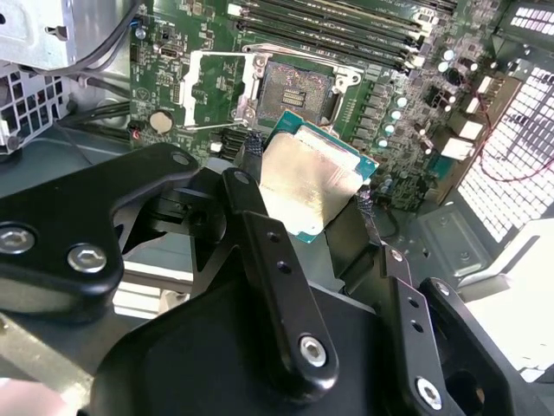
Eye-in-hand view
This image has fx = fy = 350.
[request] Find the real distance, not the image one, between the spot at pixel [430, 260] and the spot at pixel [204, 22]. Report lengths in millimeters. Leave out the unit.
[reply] 266
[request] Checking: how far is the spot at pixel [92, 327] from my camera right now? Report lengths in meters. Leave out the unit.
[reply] 0.063
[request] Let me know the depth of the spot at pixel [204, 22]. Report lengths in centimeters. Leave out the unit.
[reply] 27.1
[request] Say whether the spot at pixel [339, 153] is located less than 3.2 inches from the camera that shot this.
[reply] No.
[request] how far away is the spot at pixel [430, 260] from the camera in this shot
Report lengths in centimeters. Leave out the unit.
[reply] 28.4
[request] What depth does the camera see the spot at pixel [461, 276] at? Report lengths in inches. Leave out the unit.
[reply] 9.9
